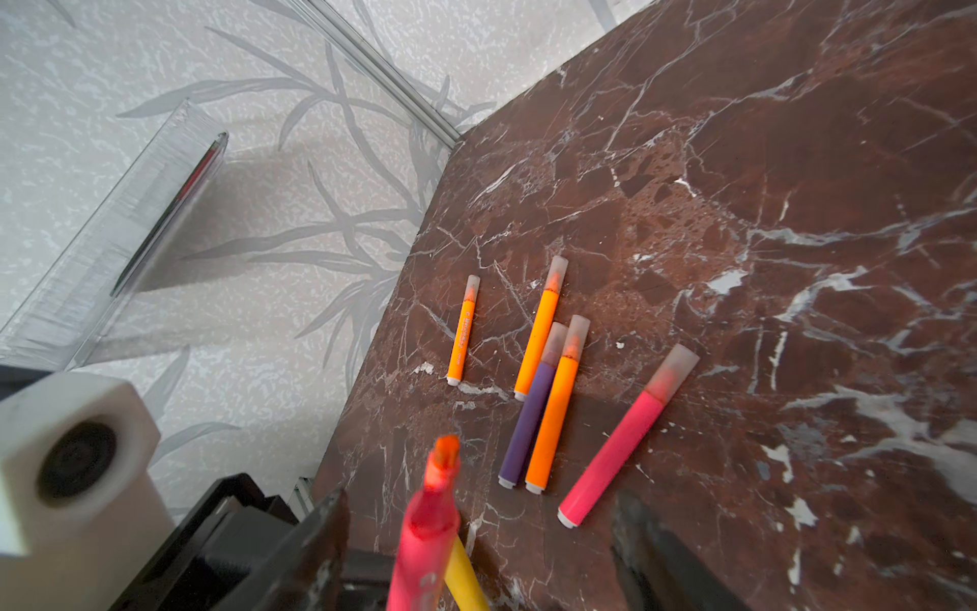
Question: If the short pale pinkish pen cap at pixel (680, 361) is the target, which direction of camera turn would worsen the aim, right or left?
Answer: left

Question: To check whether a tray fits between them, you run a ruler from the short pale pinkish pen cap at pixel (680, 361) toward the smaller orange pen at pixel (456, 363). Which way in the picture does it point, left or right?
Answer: left

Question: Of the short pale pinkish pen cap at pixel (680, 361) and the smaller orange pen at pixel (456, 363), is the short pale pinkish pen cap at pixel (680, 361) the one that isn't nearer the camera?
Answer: no

